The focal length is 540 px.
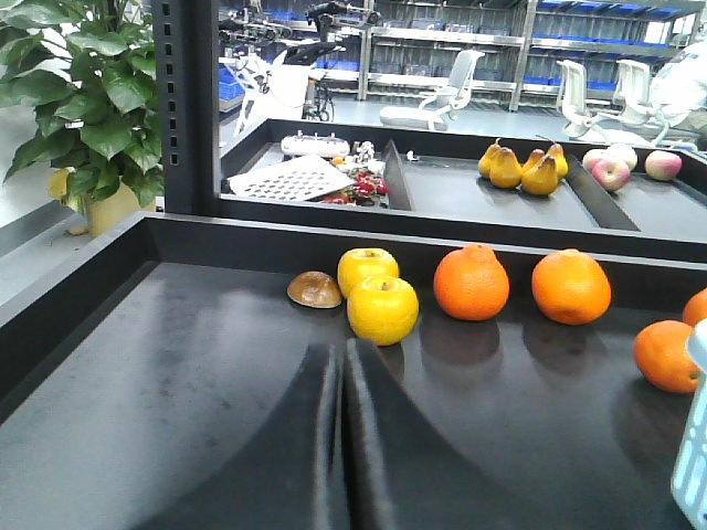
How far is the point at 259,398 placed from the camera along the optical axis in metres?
0.576

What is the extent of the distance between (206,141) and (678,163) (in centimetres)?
123.0

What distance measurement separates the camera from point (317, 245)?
827 mm

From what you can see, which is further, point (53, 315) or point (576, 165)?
point (576, 165)

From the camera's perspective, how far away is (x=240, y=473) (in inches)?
2.76

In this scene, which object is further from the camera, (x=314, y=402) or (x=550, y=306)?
(x=550, y=306)

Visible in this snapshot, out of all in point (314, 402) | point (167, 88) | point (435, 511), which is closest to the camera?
point (435, 511)

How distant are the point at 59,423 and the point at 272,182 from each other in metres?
0.726

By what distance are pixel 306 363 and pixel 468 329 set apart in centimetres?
65.0

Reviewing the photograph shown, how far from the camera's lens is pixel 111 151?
212.6 centimetres

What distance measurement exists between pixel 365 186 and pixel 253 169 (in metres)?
0.330

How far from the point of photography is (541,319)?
2.490 ft

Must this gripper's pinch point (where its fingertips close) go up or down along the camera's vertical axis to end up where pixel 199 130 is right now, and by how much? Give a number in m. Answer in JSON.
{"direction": "up", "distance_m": 0.207}

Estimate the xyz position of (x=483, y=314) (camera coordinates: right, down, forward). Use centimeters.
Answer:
(18.7, 9.3, 72.3)

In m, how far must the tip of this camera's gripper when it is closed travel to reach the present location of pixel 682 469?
0.441

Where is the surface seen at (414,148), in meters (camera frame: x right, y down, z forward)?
(0.214, -0.275, 1.587)

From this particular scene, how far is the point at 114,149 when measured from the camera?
2.143m

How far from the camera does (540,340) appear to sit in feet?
2.325

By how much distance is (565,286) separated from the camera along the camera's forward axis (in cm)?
71.1

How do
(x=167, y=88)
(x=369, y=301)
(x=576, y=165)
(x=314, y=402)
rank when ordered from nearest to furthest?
1. (x=314, y=402)
2. (x=369, y=301)
3. (x=167, y=88)
4. (x=576, y=165)

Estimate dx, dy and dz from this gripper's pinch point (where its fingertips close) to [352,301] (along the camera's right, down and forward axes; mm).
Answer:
(15, 43, 558)

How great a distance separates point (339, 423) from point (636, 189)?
1.476 meters

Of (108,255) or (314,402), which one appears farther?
(108,255)

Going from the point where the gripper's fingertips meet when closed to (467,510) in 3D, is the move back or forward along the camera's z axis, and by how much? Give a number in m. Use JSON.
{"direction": "back", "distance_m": 0.059}

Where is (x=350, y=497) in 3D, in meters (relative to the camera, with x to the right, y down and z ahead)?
(0.002, 0.049, 0.107)

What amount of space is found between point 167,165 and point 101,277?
21.4 centimetres

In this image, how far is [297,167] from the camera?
4.080 feet
